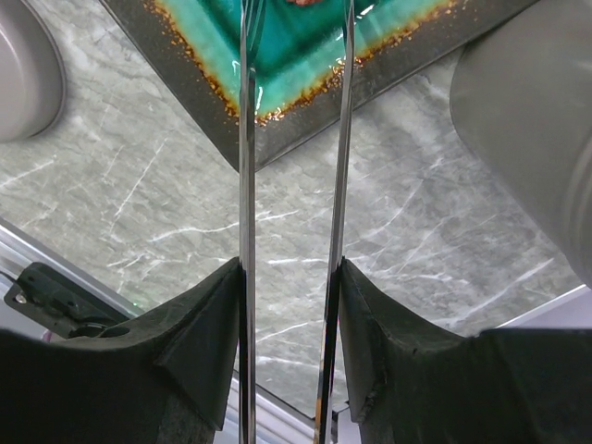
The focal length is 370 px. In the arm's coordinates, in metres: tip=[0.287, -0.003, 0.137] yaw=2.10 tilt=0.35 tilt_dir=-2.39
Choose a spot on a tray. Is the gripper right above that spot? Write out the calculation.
Tray: at (186, 37)
Where the gripper would land: (311, 155)
Offset right in the image ≈ -0.072 m
Offset up in the image ≈ 0.078 m
Image right, in the arm's axes = (cos(yaw), sin(yaw)) = (cos(2.10), sin(2.10)) = (-0.505, 0.863)
Image up, in the arm's axes = (-sin(yaw), cos(yaw)) = (-0.863, -0.505)
Move = offset right × image right + offset up × image up = -0.072 × (-0.505, 0.863) + 0.078 × (-0.863, -0.505) = (-0.031, -0.102) m
Target = tip + move = (0.287, -0.003) + (-0.031, -0.102) = (0.256, -0.105) m
Length of the move = √((-0.031)² + (-0.102)²) = 0.107 m
Lined up (within 0.02 m)? 0.107 ≥ 0.02, so no
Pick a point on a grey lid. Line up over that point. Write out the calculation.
Grey lid: at (31, 69)
Where the gripper would land: (311, 155)
Offset right in the image ≈ -0.172 m
Offset up in the image ≈ 0.060 m
Image right, in the arm's axes = (cos(yaw), sin(yaw)) = (cos(2.10), sin(2.10)) = (-0.505, 0.863)
Image up, in the arm's axes = (-sin(yaw), cos(yaw)) = (-0.863, -0.505)
Move = offset right × image right + offset up × image up = -0.172 × (-0.505, 0.863) + 0.060 × (-0.863, -0.505) = (0.035, -0.179) m
Target = tip + move = (0.287, -0.003) + (0.035, -0.179) = (0.322, -0.182) m
Length of the move = √(0.035² + (-0.179)²) = 0.182 m
Already lined up (within 0.02 m)? 0.182 ≥ 0.02, so no
